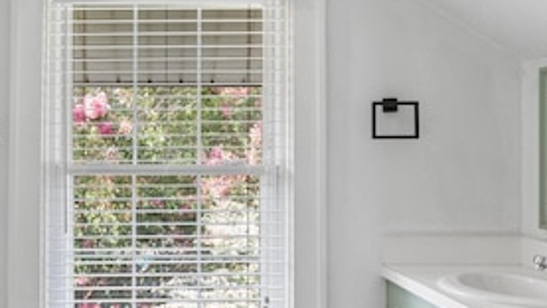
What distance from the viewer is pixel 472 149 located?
2765 millimetres

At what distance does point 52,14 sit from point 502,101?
70.6 inches

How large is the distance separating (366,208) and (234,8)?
942 millimetres

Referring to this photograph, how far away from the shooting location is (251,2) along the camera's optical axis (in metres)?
2.62

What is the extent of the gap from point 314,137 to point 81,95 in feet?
3.04

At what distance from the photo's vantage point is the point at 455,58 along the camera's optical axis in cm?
275

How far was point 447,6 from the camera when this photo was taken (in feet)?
8.87

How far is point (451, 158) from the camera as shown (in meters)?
2.75

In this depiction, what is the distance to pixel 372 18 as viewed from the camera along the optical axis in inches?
107

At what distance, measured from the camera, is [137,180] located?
2589 mm

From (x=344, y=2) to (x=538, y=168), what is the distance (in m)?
0.96

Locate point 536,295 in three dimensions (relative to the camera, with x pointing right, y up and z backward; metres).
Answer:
(0.87, -0.48, -2.44)

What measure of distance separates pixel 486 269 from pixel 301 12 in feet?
3.95

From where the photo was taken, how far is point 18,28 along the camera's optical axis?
8.07ft

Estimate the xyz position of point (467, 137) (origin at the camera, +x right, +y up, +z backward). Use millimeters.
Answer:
(736, 66, -2761)

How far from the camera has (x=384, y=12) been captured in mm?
2722

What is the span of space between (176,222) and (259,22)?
855 millimetres

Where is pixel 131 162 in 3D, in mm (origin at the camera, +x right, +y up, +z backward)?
(-563, -35, -2581)
